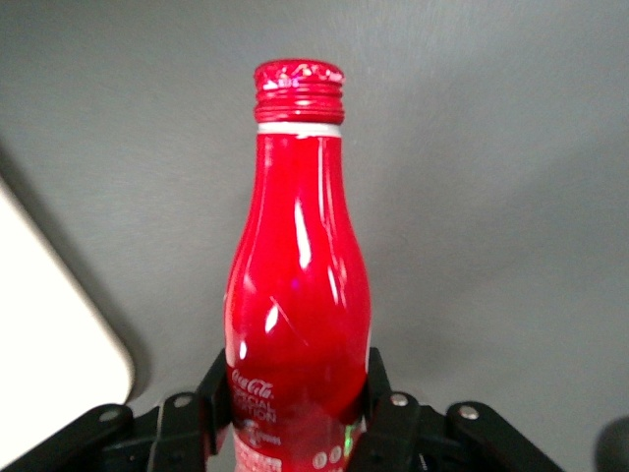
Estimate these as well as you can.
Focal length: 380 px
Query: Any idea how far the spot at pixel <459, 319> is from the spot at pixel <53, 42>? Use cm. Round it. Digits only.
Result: 29
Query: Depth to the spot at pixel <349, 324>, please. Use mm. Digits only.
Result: 111
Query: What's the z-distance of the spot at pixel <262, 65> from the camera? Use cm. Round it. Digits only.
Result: 10
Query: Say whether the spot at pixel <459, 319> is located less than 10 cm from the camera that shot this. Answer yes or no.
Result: no
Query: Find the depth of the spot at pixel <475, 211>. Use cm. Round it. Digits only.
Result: 23
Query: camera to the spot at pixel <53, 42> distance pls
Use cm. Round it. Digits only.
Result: 22
